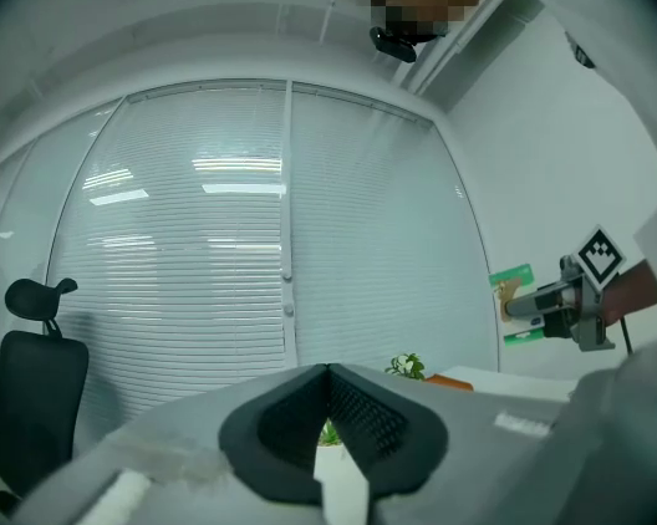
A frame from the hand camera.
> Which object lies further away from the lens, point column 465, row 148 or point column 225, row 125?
point column 465, row 148
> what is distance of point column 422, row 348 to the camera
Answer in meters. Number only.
0.663
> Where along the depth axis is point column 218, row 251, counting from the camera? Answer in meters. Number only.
0.540
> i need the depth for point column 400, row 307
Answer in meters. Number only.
0.674
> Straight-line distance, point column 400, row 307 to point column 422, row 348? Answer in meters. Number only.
0.198
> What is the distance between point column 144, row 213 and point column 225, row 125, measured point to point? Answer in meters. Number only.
0.506
